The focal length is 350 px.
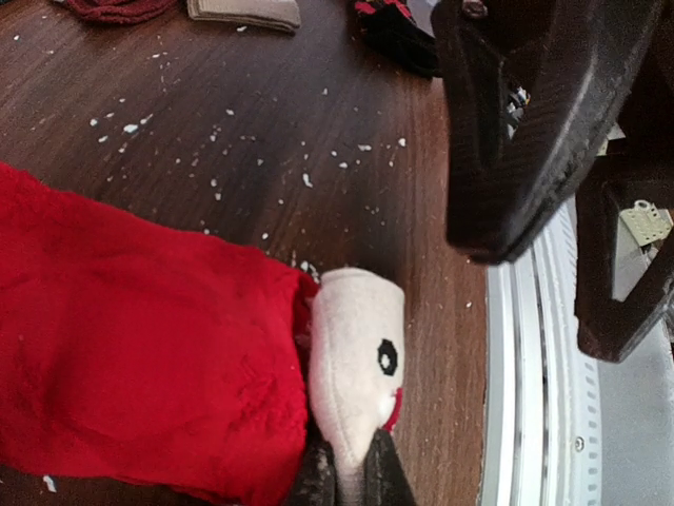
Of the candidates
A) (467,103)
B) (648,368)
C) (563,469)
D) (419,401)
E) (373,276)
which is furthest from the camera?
(648,368)

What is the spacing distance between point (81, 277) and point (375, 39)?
24.7 cm

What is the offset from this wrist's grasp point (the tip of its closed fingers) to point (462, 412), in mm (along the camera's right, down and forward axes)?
(49, 12, 45)

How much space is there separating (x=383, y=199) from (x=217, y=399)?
0.392 feet

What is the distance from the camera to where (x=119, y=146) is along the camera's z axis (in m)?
0.10

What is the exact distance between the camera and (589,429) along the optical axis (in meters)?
0.18

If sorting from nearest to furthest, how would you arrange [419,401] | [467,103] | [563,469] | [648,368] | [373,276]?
[467,103] < [373,276] < [419,401] < [563,469] < [648,368]

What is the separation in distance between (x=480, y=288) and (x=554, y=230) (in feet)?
0.46

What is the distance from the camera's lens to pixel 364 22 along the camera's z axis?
0.758ft

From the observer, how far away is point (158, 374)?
0.07 meters

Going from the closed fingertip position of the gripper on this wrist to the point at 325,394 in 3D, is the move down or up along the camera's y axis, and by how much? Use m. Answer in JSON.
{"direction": "up", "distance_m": 0.020}

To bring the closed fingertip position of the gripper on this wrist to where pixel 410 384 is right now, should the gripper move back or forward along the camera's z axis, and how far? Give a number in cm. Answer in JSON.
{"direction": "forward", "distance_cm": 3.7}

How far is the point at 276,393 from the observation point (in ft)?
0.26

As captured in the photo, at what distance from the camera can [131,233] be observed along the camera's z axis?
8.1 cm

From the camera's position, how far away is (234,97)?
0.465ft

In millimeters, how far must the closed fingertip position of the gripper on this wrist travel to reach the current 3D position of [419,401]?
45

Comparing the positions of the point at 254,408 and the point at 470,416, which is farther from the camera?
the point at 470,416

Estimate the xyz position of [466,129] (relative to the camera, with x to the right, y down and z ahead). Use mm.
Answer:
(25, -28, 67)

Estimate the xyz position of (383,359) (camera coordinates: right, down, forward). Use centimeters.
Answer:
(1.0, 2.6, 9.3)

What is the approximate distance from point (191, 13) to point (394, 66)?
14.9 centimetres

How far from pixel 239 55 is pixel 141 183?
95mm

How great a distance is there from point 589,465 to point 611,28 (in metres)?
0.25

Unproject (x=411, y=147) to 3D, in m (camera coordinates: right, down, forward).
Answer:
(0.038, -0.067, 0.197)

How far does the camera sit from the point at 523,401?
162 millimetres

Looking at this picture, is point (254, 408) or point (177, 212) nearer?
point (254, 408)

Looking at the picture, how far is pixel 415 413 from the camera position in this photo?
126 millimetres

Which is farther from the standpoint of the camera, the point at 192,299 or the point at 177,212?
the point at 177,212
